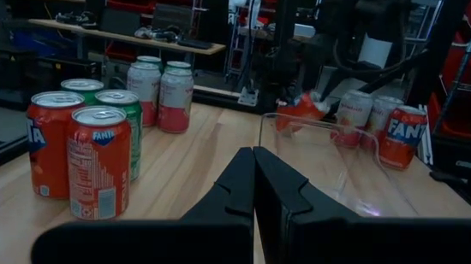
[request] In gripper-forward terms, how far away is the green can located at (122,98) from the tips? Tell me briefly.
[reply] 23.8 cm.
[request] Relative to my fingertips, how far to the side is the green can located at (122,98)? Tell me briefly.
[reply] About 13.9 cm to the left, I think.
